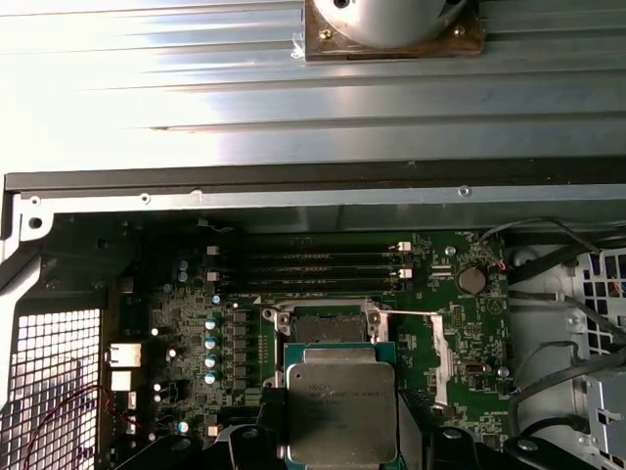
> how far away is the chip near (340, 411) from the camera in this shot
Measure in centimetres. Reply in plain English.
The range from the camera to the chip near (340, 411) is 14.4 centimetres.
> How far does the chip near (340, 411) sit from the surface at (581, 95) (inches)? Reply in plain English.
distance from the surface at (581, 95) to the chip near (340, 411) is roughly 13.9 inches
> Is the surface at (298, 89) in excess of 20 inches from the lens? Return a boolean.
false
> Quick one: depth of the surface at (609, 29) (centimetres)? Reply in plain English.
Along the camera's viewing axis, the surface at (609, 29) is 34.2 centimetres out.
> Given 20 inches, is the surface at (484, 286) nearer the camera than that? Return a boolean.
true
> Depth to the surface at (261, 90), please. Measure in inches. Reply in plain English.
From the viewpoint of this photo, the surface at (261, 90) is 13.7 inches away.
